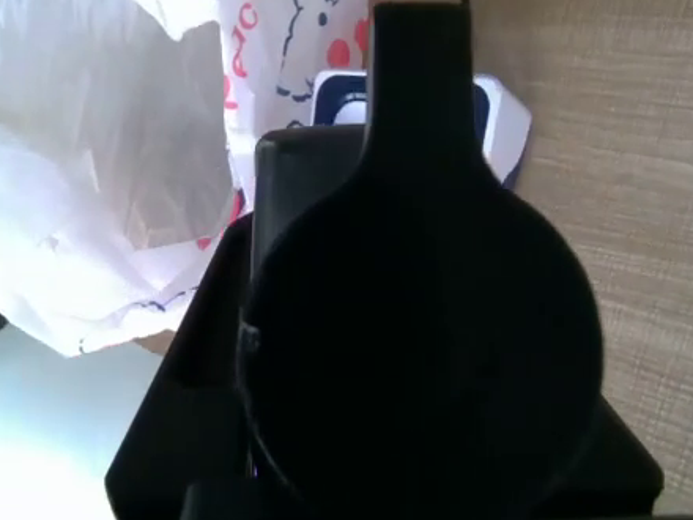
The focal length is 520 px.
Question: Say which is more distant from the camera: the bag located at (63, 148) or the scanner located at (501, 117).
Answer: The bag.

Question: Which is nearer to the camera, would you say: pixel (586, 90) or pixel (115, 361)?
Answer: Pixel (586, 90).

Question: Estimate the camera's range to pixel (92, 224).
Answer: 36.6 cm.

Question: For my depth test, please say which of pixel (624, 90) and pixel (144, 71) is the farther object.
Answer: Pixel (144, 71).

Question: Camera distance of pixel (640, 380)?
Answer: 24.9 cm.

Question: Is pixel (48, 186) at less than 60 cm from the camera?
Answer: Yes.

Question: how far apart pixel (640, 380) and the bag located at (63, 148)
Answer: 39.7 cm.

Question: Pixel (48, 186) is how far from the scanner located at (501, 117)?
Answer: 30.6 cm.

